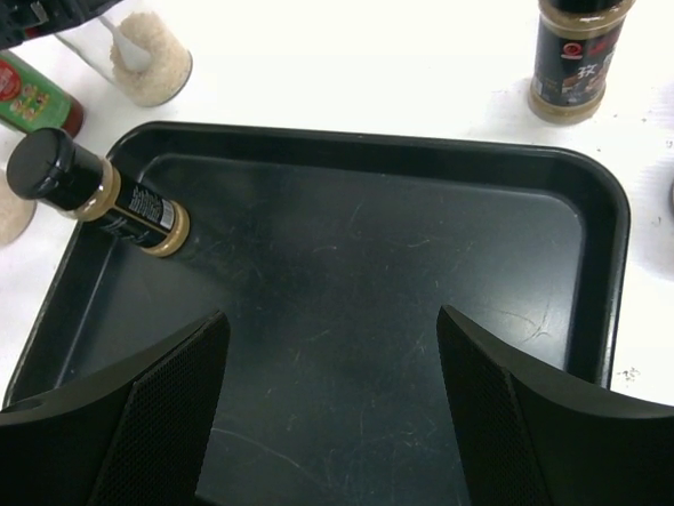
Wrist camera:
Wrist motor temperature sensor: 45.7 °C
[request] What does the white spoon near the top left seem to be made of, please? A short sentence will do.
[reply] The spoon seems to be made of plastic.
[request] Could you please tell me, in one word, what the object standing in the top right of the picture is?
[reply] Jar
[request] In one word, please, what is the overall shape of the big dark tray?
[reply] Rectangular
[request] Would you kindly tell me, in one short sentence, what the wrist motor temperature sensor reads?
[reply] The wrist motor temperature sensor reads 45.7 °C.
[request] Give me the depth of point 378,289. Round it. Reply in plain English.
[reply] Roughly 26 centimetres.
